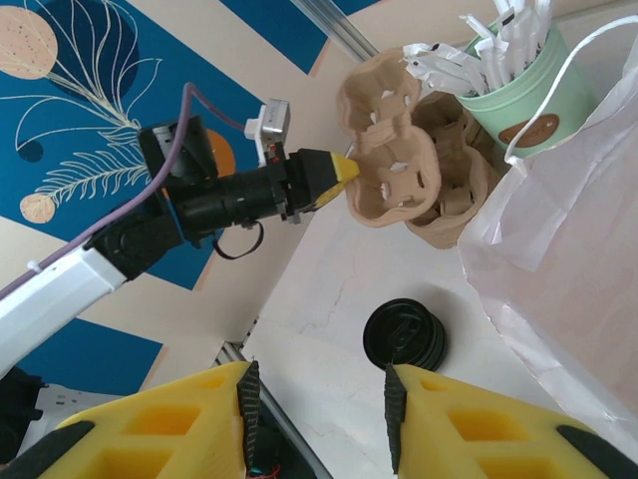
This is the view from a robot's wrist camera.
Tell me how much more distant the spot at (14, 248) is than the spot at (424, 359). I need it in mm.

about 219 mm

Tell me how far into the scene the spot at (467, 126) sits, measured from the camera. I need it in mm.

about 471 mm

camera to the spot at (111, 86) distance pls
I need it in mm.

about 668 mm

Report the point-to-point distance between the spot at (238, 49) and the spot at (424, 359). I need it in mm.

about 660 mm

